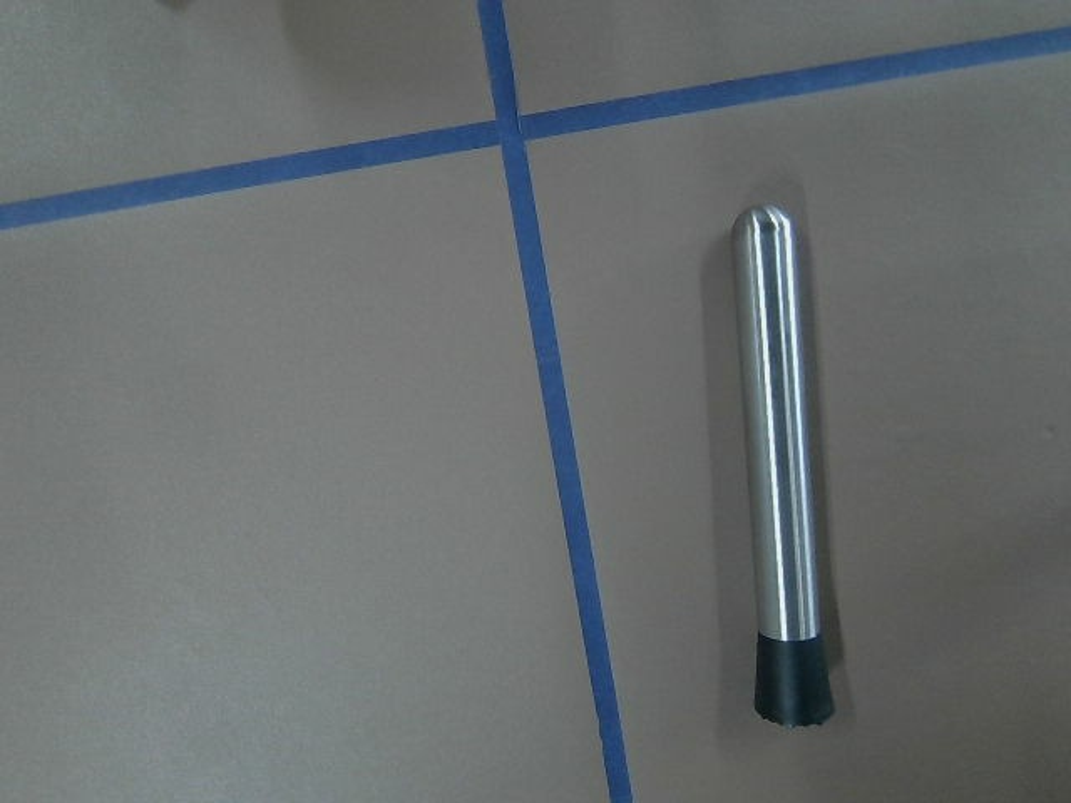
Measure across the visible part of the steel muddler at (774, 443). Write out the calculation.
Real size ≈ 21.0 cm
Edges: (757, 208), (796, 725)
Size in pixels = √((796 − 757)² + (725 − 208)²) = 518 px
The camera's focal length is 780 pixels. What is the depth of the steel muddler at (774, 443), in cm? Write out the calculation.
Depth = focal length × real size / size in pixels = 780 × 21.0 / 518 = 31.6 cm
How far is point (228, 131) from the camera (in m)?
0.31
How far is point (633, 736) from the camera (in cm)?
34.5
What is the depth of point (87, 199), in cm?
31.2
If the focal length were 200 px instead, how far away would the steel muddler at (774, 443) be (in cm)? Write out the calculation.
Depth = focal length × real size / size in pixels = 200 × 21.0 / 518 = 8.1 cm
